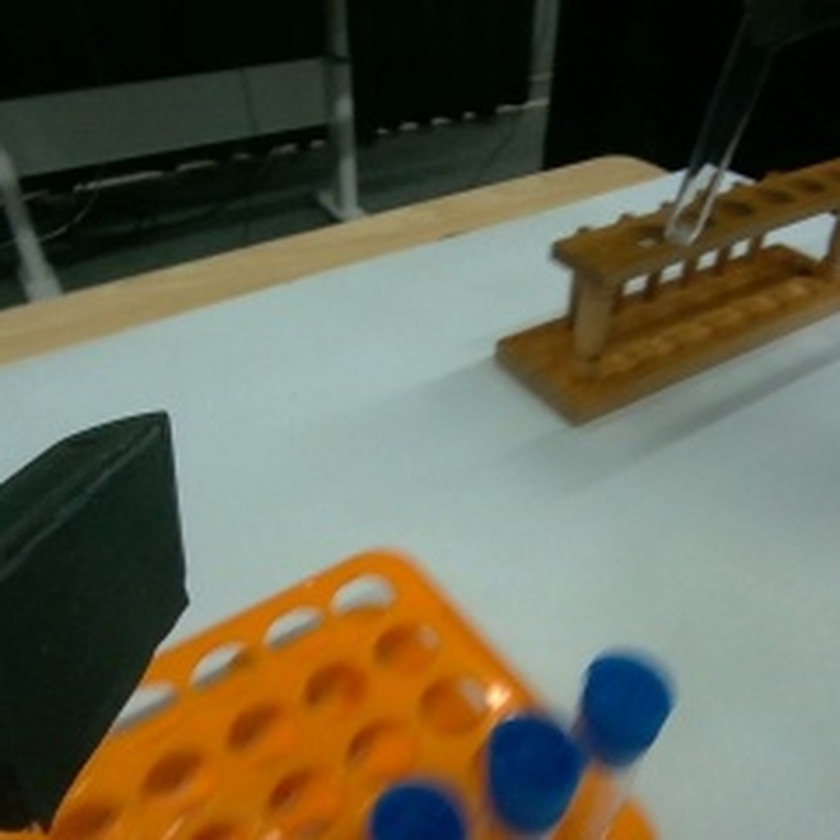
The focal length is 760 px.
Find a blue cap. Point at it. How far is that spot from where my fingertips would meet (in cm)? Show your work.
Where the fingertips would meet: pixel (516, 472), depth ≈ 11.4 cm
Blue cap: pixel (628, 694), depth ≈ 13.8 cm
Ahead = object depth - fingertip depth = 13.8 - 11.4 = 2.4 cm
Right of the fingertips ≈ 2.3 cm
Down from the fingertips ≈ 4.2 cm
Straight-line distance = √(ahead² + right² + down²) = √(2.4² + 2.3² + 4.2²) = 5.4 cm
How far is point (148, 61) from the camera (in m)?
1.809
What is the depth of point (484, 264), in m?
0.510
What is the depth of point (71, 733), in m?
0.071
